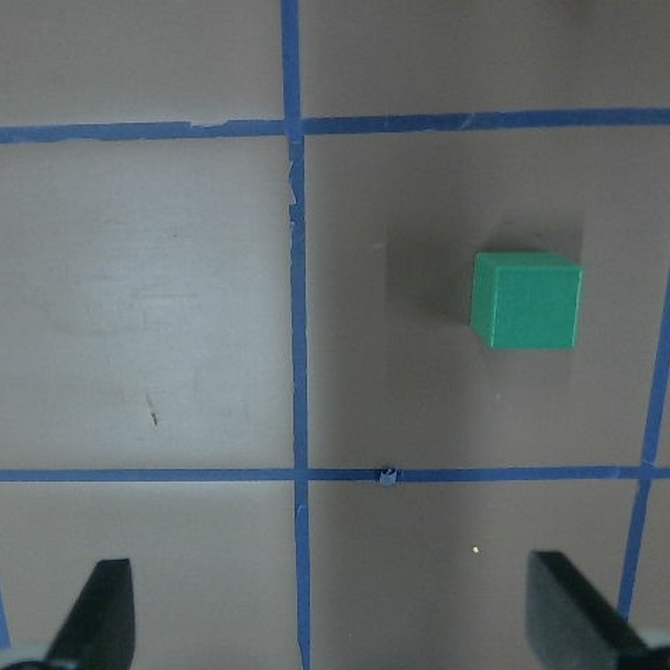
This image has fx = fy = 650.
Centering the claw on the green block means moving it 5.1 inches to the right and 2.3 inches up.
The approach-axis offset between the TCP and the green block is 8.5 inches.
